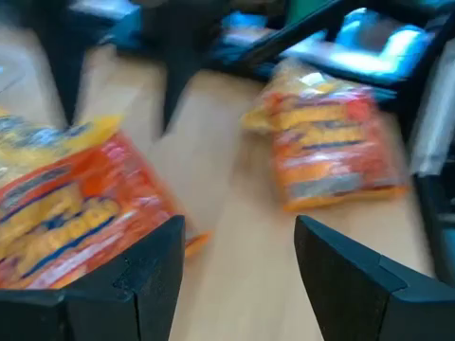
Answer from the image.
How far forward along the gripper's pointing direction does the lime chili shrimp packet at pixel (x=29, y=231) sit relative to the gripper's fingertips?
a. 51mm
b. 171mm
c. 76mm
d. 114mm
c. 76mm
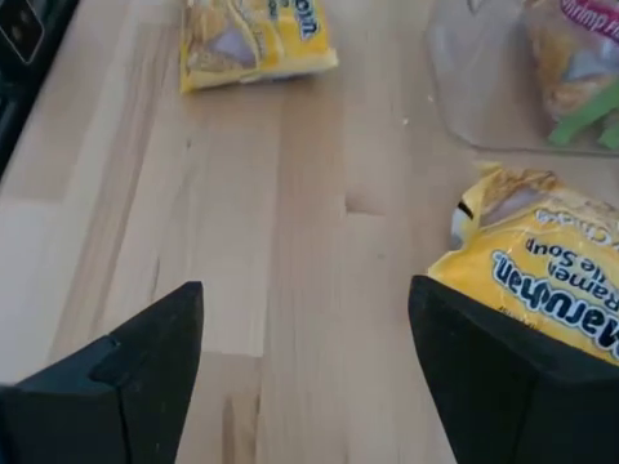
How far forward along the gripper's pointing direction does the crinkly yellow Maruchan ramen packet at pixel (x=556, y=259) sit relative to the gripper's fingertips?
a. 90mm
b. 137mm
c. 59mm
a. 90mm
